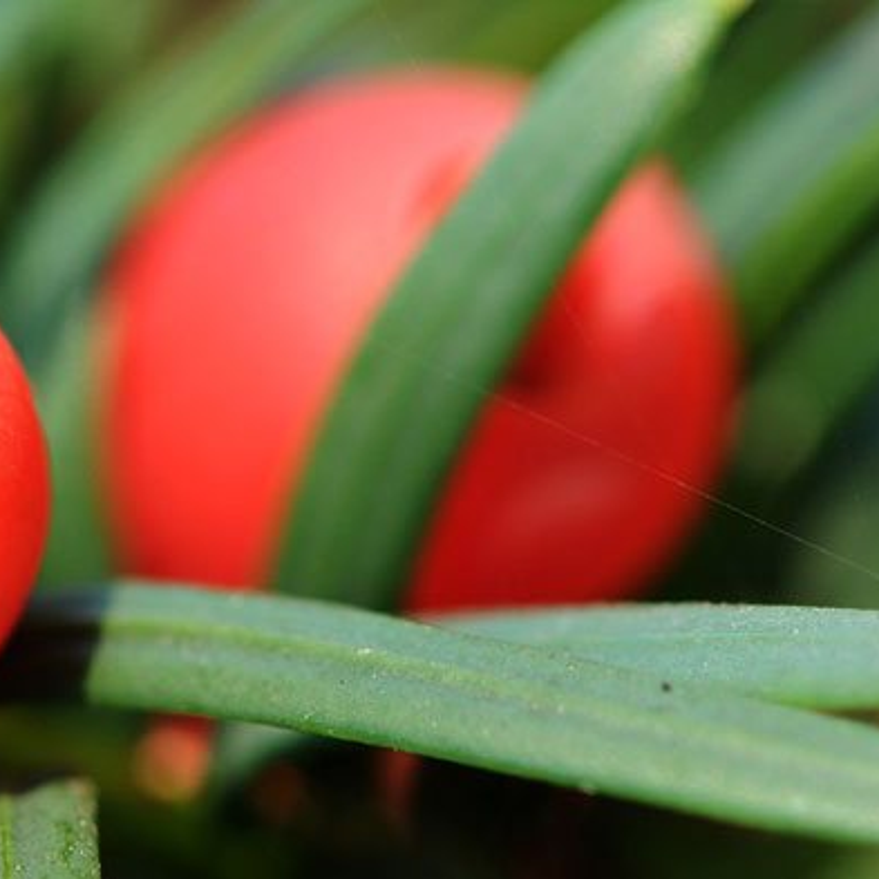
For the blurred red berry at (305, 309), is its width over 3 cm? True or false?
False.
